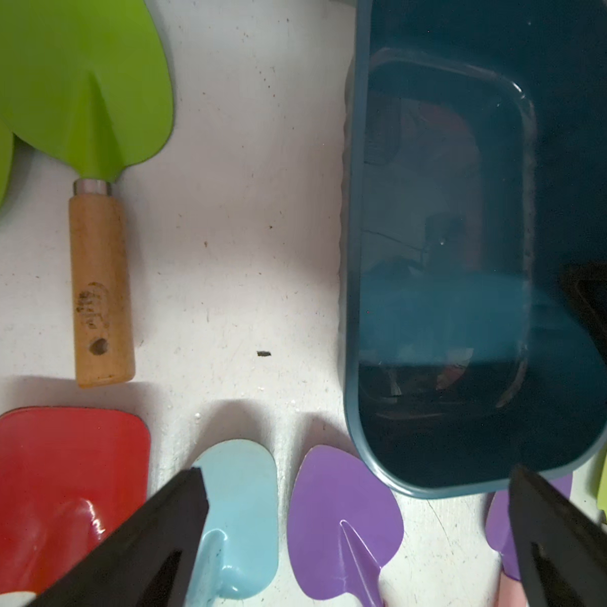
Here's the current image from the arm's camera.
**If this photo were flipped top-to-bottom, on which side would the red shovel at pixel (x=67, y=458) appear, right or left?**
left

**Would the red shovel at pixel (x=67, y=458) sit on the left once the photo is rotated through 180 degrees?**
no

